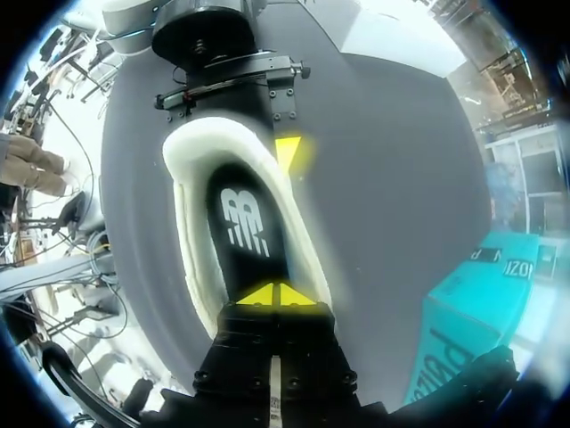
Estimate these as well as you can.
pixel (223, 218) depth estimate - 13.4 cm
estimated depth of pixel (305, 244) - 10.1 cm
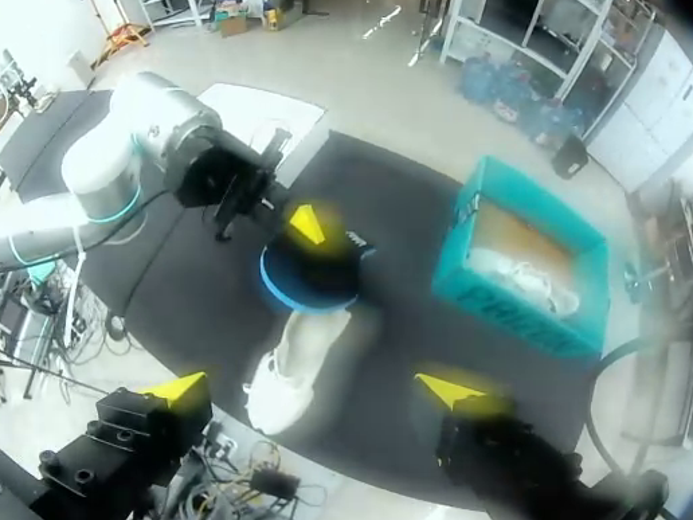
pixel (537, 129) depth estimate - 176.5 cm
estimated depth of pixel (392, 277) - 57.4 cm
